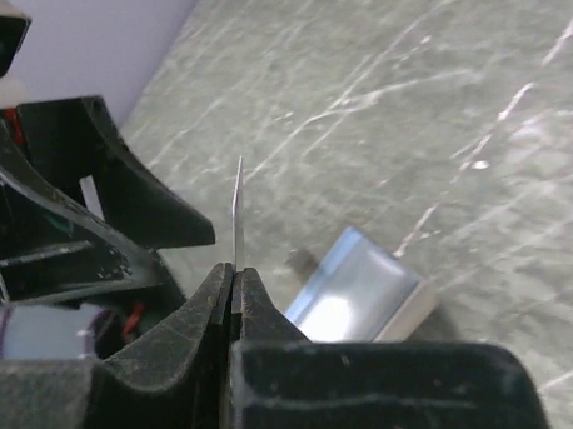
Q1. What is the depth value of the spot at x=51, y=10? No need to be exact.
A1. About 62 cm.

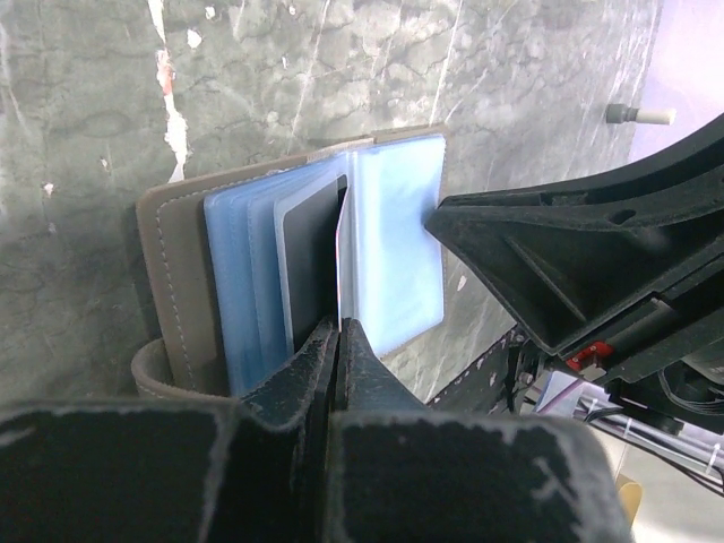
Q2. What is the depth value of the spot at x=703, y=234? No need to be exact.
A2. About 14 cm.

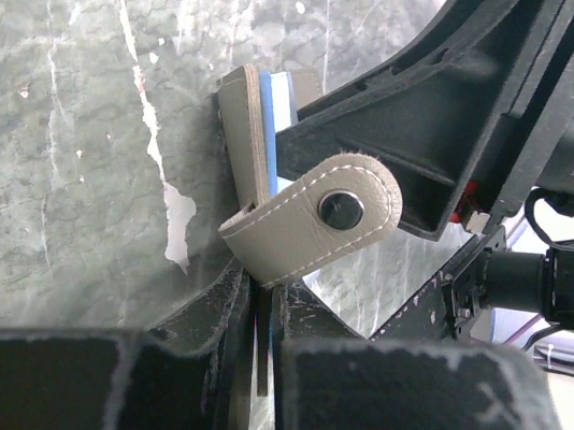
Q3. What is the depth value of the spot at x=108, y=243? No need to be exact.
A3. About 16 cm.

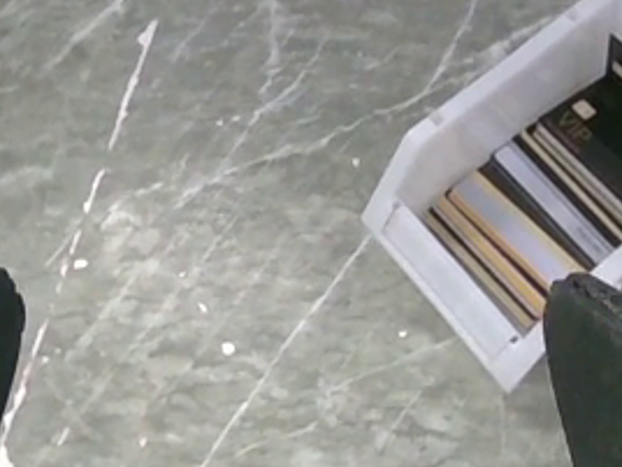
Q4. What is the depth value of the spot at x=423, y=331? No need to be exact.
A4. About 50 cm.

